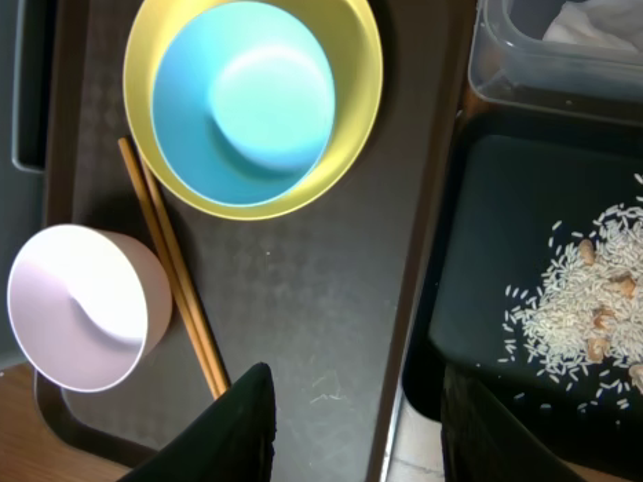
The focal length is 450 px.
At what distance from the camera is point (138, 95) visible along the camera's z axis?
32.7 cm

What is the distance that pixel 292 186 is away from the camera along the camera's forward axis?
10.32 inches

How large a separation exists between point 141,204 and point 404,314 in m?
0.214

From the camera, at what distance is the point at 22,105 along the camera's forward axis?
0.342 meters

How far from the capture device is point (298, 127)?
1.000 ft

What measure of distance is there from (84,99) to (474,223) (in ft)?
1.012

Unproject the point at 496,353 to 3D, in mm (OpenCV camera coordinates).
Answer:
(115, 74, 287)

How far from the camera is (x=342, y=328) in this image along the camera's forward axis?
31.5 centimetres

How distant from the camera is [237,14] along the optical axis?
0.896ft

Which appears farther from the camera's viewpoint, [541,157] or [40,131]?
[40,131]

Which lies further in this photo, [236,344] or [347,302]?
[236,344]

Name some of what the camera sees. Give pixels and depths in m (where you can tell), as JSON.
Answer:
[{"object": "black tray", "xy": [522, 198], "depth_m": 0.271}, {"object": "yellow plate", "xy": [350, 61], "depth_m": 0.288}, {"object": "blue bowl", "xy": [247, 95], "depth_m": 0.313}, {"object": "white bowl", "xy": [81, 309], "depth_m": 0.379}, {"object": "clear tub", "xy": [536, 75]}, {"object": "chopsticks", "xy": [171, 267], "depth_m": 0.348}]

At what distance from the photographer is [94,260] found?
1.187ft

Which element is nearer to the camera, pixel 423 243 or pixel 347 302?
pixel 423 243

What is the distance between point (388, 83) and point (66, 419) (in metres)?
0.386

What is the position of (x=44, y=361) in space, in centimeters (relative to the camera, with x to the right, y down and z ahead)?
(-20.4, 8.9, 34.4)

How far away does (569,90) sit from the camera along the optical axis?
0.254 meters

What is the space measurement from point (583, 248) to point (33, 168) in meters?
0.399
